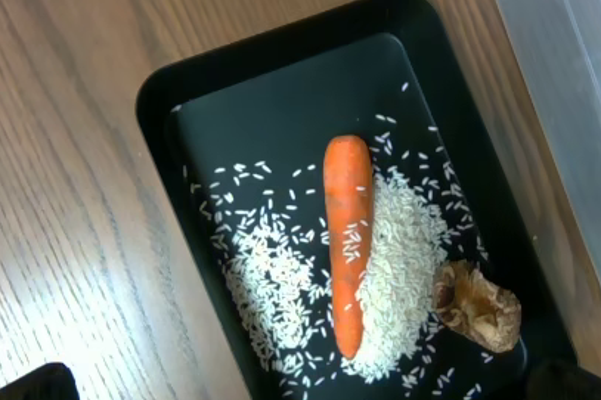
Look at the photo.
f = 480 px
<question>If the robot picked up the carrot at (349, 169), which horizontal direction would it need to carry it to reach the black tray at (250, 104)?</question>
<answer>Left</answer>
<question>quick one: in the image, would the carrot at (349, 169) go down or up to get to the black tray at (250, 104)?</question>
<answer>Up</answer>
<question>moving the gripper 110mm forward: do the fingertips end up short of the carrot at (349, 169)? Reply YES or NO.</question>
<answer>YES</answer>
